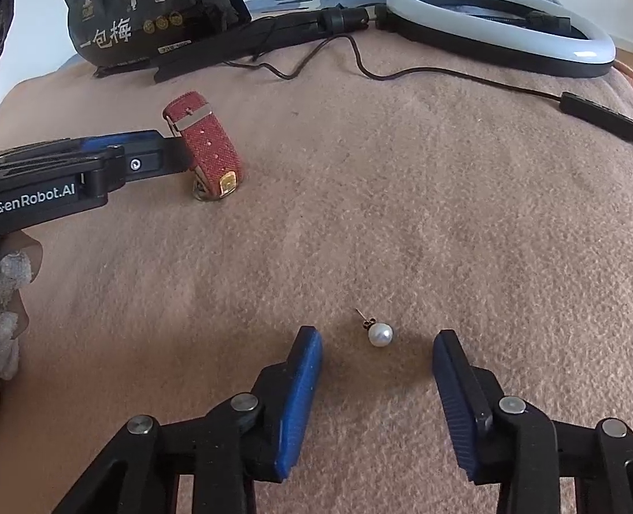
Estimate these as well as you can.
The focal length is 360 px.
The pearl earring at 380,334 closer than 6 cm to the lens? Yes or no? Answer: No
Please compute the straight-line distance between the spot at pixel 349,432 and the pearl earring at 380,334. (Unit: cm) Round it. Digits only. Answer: 4
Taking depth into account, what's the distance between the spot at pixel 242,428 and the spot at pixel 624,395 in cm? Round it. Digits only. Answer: 14
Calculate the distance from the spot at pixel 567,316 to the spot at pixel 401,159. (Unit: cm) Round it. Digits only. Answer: 11
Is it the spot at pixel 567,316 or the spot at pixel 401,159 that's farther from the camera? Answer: spot at pixel 401,159
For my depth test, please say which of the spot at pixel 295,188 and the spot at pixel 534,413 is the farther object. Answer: spot at pixel 295,188
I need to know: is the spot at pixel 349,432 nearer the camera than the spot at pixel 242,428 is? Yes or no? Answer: No
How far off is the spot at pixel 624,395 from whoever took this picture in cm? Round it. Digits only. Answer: 9
